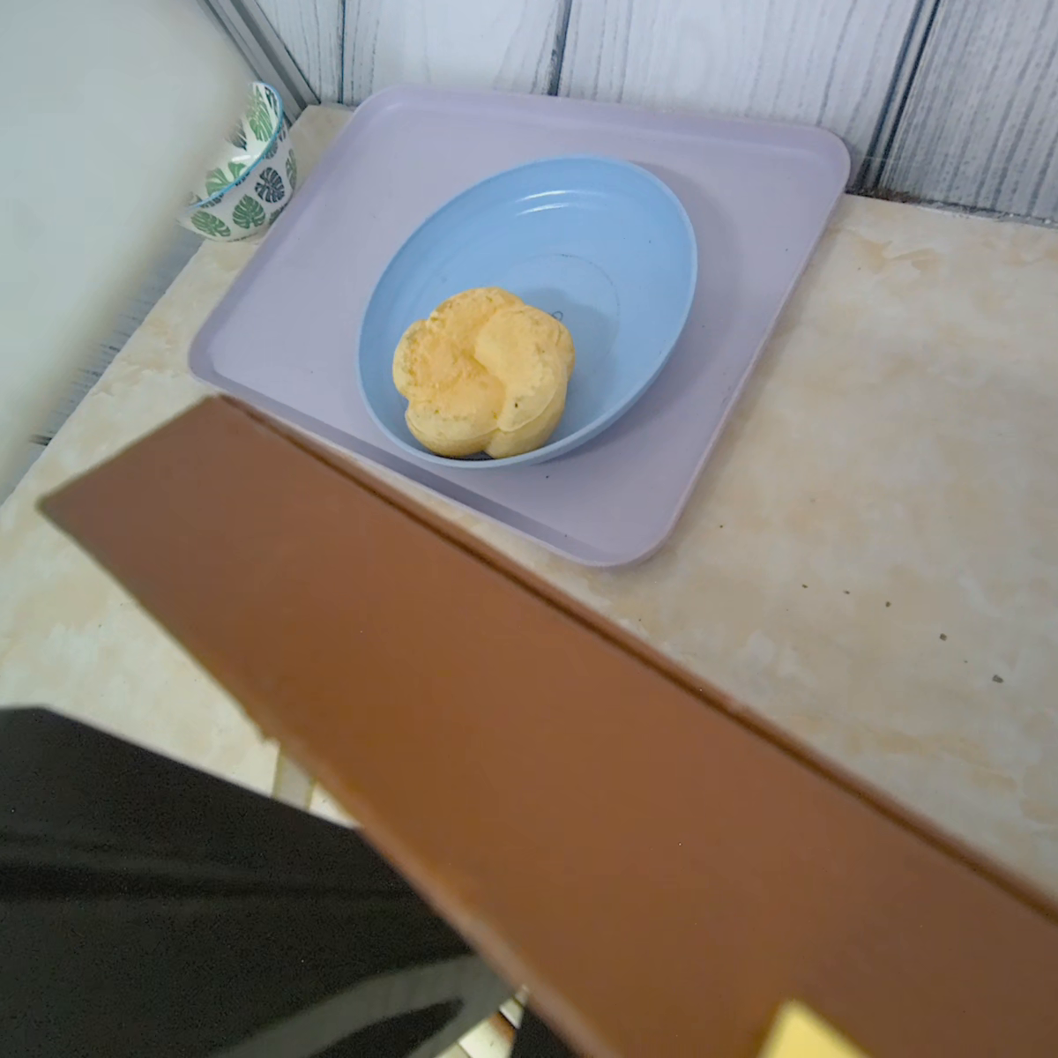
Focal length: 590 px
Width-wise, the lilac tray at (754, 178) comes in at ten inches.
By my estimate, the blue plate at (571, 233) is fourteen inches from the camera.
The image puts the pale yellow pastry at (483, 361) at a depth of twelve inches.
